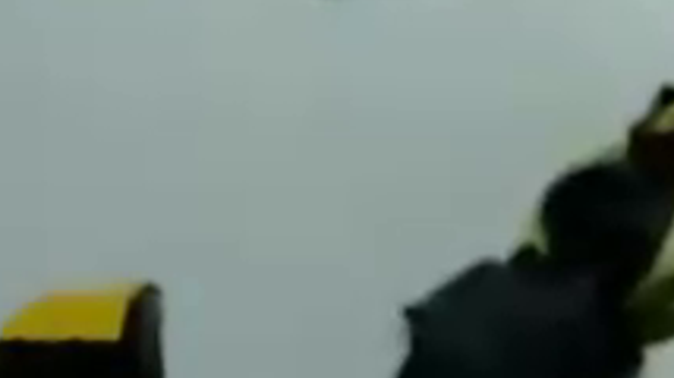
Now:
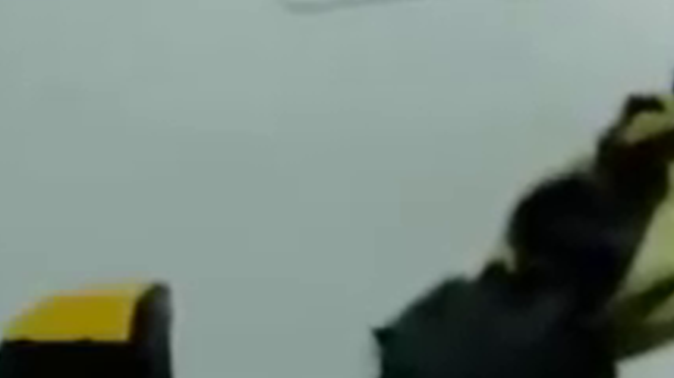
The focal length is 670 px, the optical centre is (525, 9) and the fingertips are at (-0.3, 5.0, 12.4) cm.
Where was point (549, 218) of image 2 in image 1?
[580, 204]
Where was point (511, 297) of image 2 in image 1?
[542, 280]
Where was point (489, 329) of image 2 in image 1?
[518, 311]
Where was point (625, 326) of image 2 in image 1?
[653, 311]
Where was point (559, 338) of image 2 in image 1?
[587, 321]
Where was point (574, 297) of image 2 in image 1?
[604, 281]
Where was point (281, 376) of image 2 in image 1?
[309, 355]
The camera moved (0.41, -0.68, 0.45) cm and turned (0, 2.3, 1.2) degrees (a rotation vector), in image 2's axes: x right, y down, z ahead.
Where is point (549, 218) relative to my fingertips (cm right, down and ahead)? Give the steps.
Same point in image 1: (580, 204)
Lens distortion: too large to triangulate
Depth: about 28.9 cm
Right of the camera: about 1.1 cm
Down from the camera: about 9.3 cm
Offset = (right, down, depth) - fingertips = (1.1, 9.3, 28.9) - (-0.3, 5.0, 12.4) = (1.4, 4.3, 16.5) cm
Between the fingers? no
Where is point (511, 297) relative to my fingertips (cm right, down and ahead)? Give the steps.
Same point in image 1: (542, 280)
Lens distortion: too large to triangulate
Depth: about 25.4 cm
Right of the camera: about -0.6 cm
Down from the camera: about 11.7 cm
Offset = (right, down, depth) - fingertips = (-0.6, 11.7, 25.4) - (-0.3, 5.0, 12.4) = (-0.3, 6.7, 13.0) cm
Between the fingers? no
